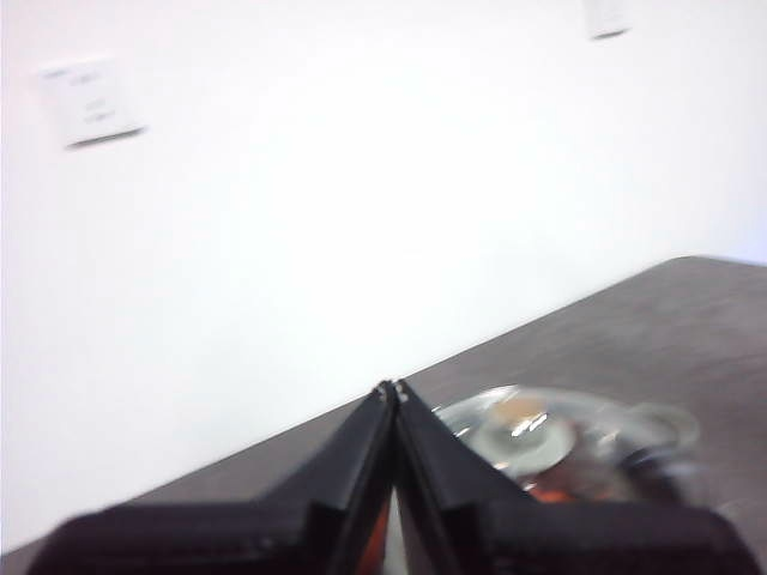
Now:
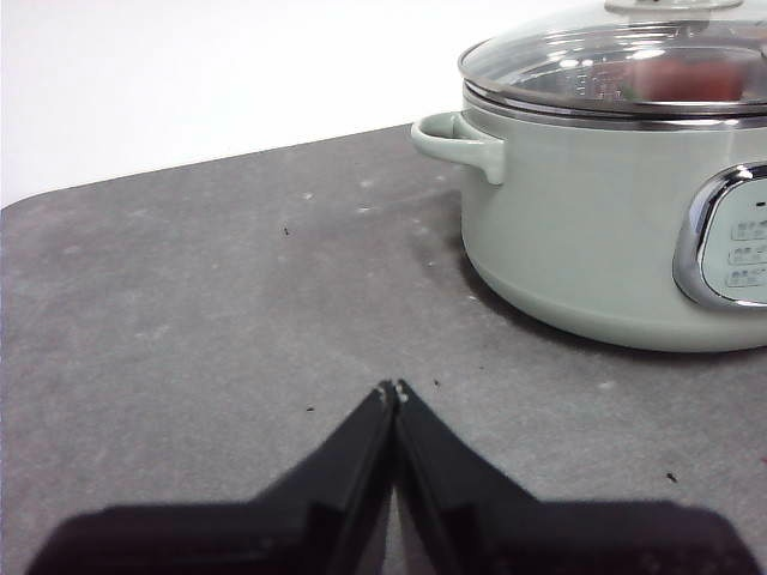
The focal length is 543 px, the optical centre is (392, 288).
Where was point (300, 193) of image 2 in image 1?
hidden
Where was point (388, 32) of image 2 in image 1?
[287, 352]
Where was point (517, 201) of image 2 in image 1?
out of view
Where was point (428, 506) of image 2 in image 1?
on the gripper
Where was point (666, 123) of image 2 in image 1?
out of view
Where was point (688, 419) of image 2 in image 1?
out of view
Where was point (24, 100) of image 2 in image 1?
out of view
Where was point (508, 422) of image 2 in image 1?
out of view
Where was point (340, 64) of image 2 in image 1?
[248, 386]
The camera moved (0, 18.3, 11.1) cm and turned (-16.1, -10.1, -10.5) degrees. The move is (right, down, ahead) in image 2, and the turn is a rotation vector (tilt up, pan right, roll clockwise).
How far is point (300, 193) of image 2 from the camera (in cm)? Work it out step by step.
Match in image 1: hidden, so can't triangulate
Depth ≈ 59.1 cm
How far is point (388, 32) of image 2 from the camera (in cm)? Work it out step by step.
Match in image 1: (287, 352)
Lens distortion: small
With the camera's turn undone = (287, 352) rotated by (16.1, 10.1, 10.5) degrees = (388, 188)
Shift in y = 188 - 32 = 156 px
Pixels from centre = 188 - 288 = -100 px
Depth = (focal length · move down - pixels from centre · move ahead) / shift = (543 · 18.3 - (-100) · 11.1) / 156 = (9936.9 - (-1110)) / 156 = 11046.9 / 156 = 70.8 cm
